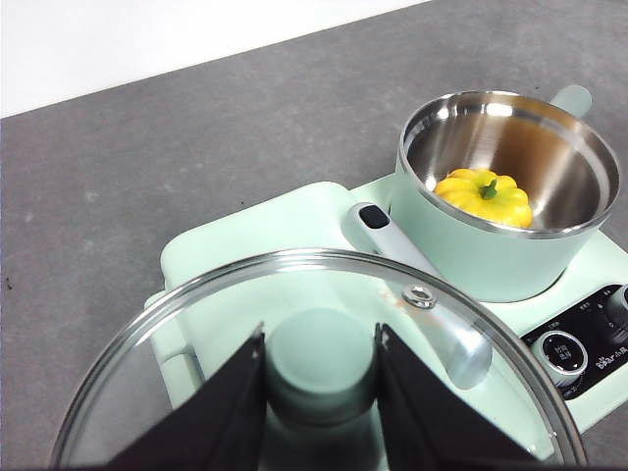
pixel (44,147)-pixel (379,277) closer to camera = pixel (379,277)
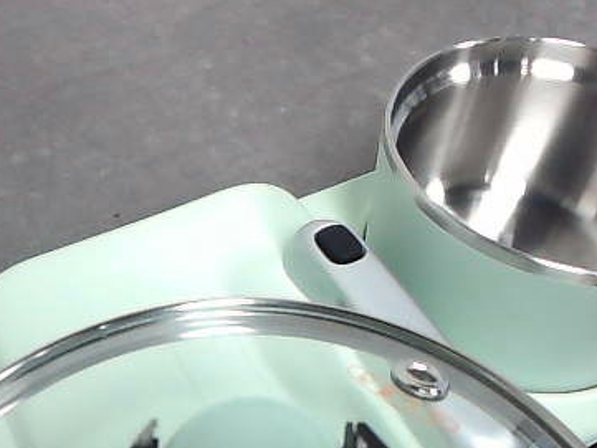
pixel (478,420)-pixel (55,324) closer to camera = pixel (478,420)
